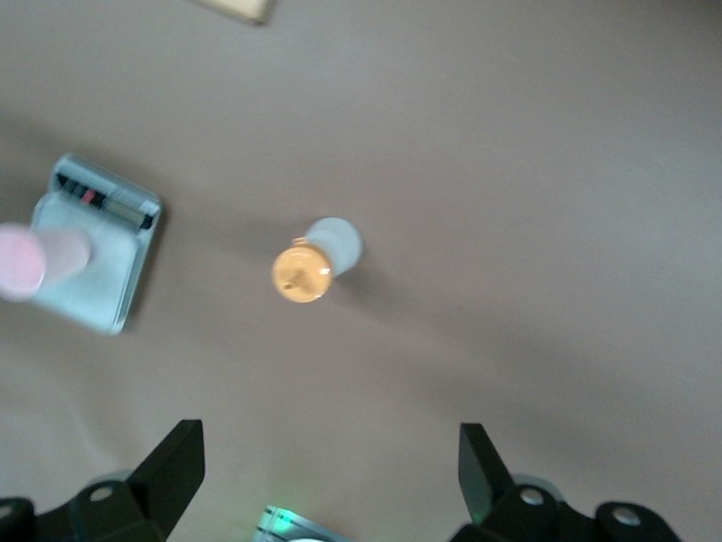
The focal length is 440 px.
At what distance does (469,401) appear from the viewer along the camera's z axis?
0.582 metres

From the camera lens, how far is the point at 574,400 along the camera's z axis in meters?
0.564

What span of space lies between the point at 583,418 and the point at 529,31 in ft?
1.563

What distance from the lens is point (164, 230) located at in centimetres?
57.8

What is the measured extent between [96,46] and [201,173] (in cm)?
19.6

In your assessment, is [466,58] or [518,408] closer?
[466,58]

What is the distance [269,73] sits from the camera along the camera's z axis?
0.515 m

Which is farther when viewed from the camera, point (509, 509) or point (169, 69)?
point (169, 69)

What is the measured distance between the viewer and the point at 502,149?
50.3cm

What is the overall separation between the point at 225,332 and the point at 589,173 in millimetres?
503

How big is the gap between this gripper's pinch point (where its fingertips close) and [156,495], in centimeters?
6.5

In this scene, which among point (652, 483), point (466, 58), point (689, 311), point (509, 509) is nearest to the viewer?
point (509, 509)

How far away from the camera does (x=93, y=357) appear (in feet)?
2.100

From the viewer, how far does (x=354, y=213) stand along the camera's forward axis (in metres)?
0.542

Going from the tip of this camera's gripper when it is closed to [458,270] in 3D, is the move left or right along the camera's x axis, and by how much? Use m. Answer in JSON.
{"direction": "right", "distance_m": 0.128}

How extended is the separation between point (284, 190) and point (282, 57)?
15.4cm

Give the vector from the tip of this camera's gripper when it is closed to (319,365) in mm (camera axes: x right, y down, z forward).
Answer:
(-49, 67, 433)

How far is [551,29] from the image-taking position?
1.535ft

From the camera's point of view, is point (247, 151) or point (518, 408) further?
point (518, 408)

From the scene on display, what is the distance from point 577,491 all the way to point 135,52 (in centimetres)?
80.9

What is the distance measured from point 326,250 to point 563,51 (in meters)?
0.338

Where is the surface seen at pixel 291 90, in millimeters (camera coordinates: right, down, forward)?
(-86, -216, 516)

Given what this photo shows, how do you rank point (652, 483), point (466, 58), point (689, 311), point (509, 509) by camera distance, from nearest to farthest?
point (509, 509) → point (466, 58) → point (689, 311) → point (652, 483)

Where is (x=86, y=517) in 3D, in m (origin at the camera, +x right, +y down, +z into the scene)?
(-0.062, 0.055, 0.097)

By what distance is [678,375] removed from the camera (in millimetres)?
540

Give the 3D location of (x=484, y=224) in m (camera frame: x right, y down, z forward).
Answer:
(0.145, -0.059, 0.525)

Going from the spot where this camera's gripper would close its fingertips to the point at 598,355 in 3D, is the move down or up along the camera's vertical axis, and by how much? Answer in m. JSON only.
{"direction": "down", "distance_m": 0.044}
